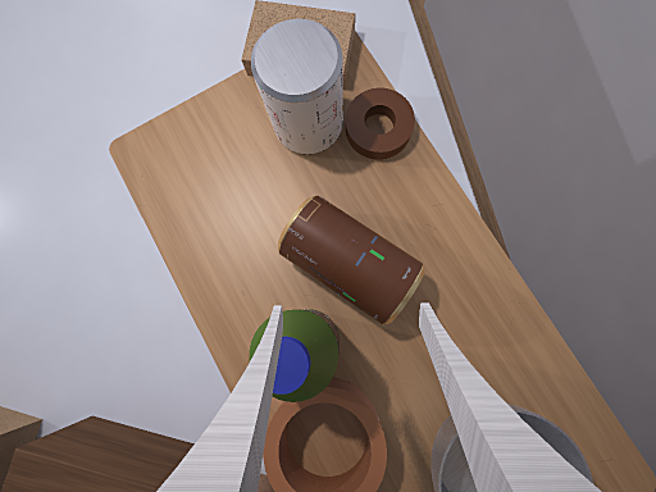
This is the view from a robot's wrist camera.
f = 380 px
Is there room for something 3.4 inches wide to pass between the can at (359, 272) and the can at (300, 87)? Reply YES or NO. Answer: NO
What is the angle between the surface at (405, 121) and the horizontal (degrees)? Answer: around 0 deg
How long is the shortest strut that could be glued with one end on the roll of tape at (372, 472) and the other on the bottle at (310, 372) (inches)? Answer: around 0.2 inches
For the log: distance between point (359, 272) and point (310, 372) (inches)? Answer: around 4.2 inches
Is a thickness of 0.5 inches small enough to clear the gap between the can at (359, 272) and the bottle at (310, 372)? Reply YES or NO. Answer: YES
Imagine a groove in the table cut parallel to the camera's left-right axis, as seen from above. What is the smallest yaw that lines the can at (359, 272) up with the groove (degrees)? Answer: around 34 deg
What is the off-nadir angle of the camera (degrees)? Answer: around 10 deg
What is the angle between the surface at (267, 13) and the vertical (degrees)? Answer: around 90 deg
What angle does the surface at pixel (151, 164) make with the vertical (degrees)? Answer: around 90 deg
